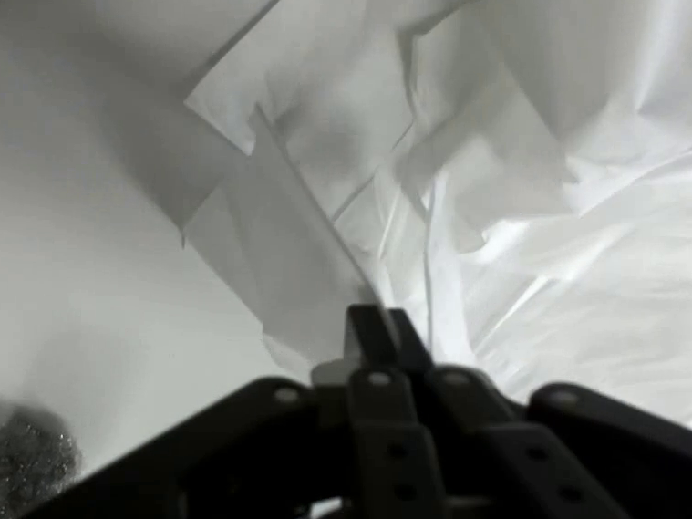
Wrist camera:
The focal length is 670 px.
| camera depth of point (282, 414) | 11.3 cm |
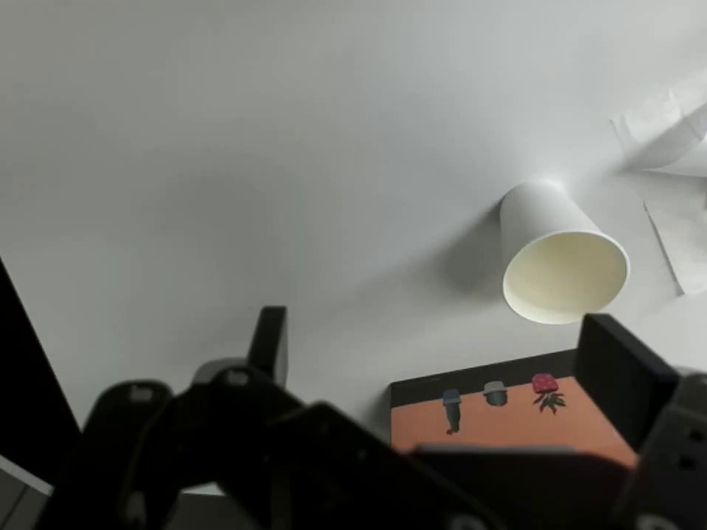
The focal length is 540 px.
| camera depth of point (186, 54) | 43.2 cm |
